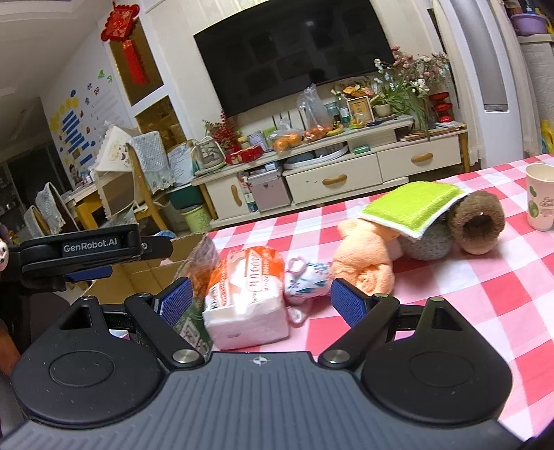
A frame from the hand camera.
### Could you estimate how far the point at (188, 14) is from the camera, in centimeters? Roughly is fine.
About 141 cm.

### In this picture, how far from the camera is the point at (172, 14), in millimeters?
About 1441 mm.

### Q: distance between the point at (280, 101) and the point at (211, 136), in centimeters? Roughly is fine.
About 50 cm.

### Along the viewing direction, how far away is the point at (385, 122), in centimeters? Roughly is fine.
About 120 cm.

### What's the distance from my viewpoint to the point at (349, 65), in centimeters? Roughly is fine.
About 126 cm.

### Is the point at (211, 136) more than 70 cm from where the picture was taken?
Yes.

